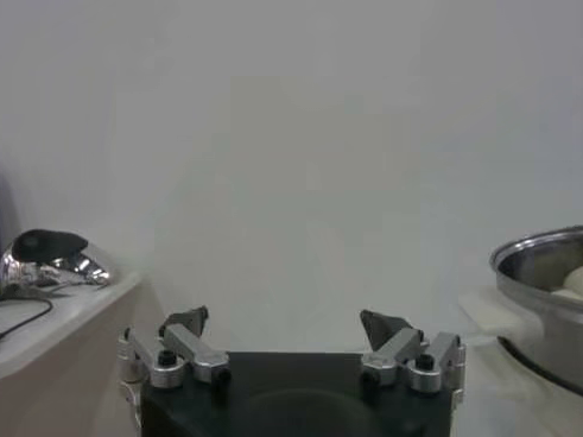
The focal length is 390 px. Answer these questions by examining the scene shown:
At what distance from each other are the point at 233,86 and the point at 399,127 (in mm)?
297

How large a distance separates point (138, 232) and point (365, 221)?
0.415m

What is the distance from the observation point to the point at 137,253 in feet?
2.353

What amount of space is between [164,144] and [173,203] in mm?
108

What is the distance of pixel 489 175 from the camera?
2.246 feet

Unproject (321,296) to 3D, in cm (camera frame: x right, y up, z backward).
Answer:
(5.2, -14.0, -71.0)

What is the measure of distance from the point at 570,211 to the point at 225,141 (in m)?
0.603

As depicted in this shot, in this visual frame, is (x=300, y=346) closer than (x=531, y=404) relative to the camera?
No

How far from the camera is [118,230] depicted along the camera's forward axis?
0.715 m

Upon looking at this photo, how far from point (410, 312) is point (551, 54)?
1.606 ft

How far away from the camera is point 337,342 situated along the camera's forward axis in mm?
715

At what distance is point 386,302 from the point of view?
70.6 centimetres

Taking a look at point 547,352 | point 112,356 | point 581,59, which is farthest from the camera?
point 112,356

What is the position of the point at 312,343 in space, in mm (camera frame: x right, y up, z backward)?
(38, -229, -717)

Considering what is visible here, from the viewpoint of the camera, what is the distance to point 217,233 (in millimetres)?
707

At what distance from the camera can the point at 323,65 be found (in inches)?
26.76

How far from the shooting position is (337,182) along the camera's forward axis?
0.692 meters

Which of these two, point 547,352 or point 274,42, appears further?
point 274,42

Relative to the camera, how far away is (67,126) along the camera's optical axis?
70.6 centimetres

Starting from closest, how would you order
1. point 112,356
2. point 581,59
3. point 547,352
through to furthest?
point 547,352
point 581,59
point 112,356

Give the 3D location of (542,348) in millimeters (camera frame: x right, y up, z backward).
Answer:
(197, -102, -316)

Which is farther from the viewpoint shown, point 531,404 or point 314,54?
point 314,54

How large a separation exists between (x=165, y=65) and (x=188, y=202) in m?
0.246
